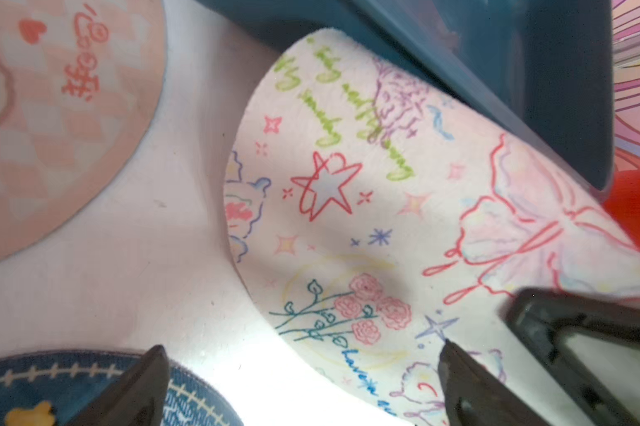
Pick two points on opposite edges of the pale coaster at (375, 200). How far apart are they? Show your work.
Physical span: about 12.5 cm
Edges: (354, 395), (508, 133)
Span in the image = sqrt((508 - 354)^2 + (395 - 133)^2) = 304 px
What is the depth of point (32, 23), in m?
0.095
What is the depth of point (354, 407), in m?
0.161
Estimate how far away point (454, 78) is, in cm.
10.4
